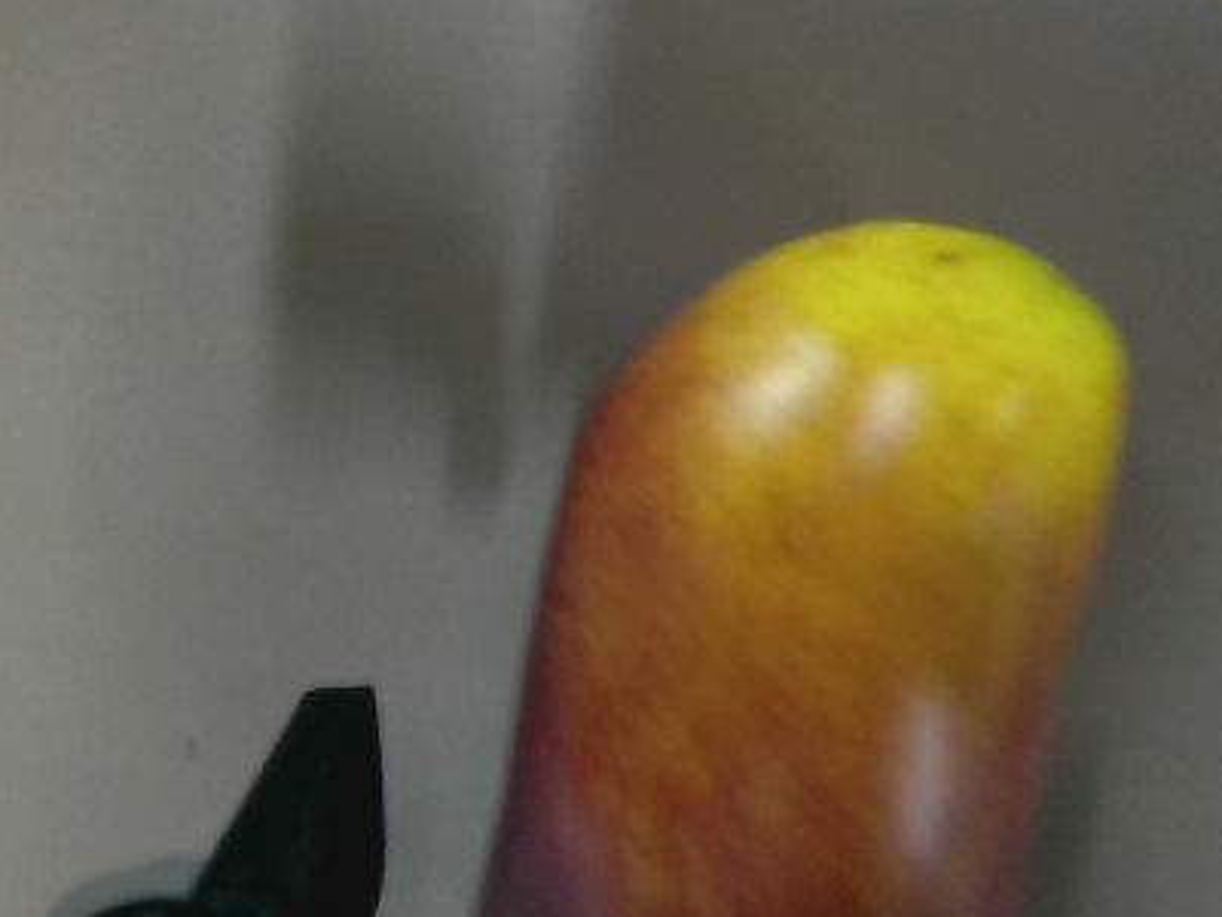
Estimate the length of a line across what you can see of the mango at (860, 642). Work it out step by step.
Actual size: about 6.4 cm
Edges: (545, 577), (1057, 684)
Size in the image = sqrt((1057 - 545)^2 + (684 - 577)^2) = 523 px
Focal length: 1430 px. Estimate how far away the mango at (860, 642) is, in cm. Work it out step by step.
Depth = focal length * actual size / size in the image = 1430 * 6.4 / 523 = 17.5 cm
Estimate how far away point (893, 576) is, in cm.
16.2
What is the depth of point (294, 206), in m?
0.193
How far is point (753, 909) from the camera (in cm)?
16.4
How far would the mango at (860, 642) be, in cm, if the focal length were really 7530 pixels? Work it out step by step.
Depth = focal length * actual size / size in the image = 7530 * 6.4 / 523 = 92.1 cm
